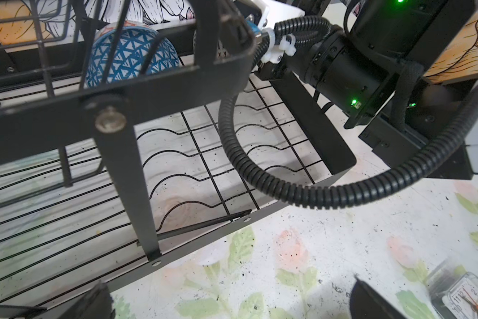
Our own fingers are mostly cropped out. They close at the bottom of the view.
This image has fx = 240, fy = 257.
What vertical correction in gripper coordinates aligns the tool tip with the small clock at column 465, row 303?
18.5 cm down
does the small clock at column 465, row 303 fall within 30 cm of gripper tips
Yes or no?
no
